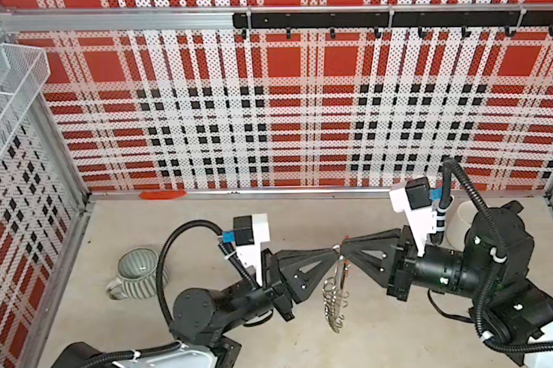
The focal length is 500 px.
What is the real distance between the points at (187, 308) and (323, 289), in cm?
18.7
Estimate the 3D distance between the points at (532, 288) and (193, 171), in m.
0.889
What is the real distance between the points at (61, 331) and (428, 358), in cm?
73.2
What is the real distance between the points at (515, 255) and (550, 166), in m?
0.810
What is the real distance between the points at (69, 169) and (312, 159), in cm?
58.1
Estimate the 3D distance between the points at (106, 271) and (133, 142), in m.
0.314
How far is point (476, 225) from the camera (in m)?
0.567
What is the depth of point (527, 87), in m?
1.066
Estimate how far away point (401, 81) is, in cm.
106.6
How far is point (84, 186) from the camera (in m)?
1.270
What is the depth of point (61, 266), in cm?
117.2
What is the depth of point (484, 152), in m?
1.213
